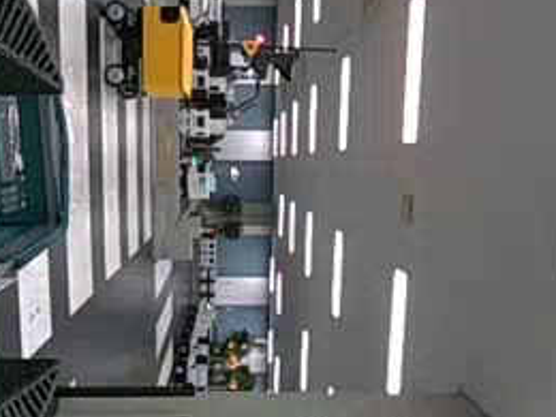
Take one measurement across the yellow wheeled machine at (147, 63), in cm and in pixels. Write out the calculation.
True size ~ 72.0 cm
Edges: (146, 96), (149, 8)
Size in the image = sqrt((149 - 146)**2 + (96 - 8)**2) = 88 px
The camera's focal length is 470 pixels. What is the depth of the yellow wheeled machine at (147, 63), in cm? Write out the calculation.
Distance = focal length * true size / size in the image = 470 * 72.0 / 88 = 384.5 cm
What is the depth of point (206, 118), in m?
9.097
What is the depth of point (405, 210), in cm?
419.6
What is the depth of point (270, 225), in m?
13.039
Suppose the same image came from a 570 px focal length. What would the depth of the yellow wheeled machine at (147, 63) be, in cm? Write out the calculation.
Distance = focal length * true size / size in the image = 570 * 72.0 / 88 = 466.4 cm
